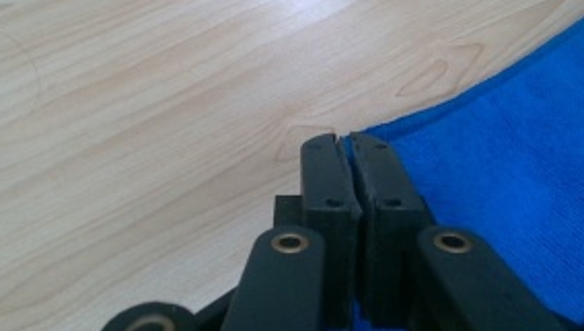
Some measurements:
Q1. Depth of the blue cloth at (582, 169) from the viewer? Answer in mm.
A1. 195 mm

Q2. Which is closer: the surface at (556, 243), the surface at (276, 23)?
A2. The surface at (556, 243)

Q3. Estimate, in the real 3D scene, the distance from the surface at (276, 23) to the blue cloth at (582, 169). Answer in mm.
A3. 165 mm

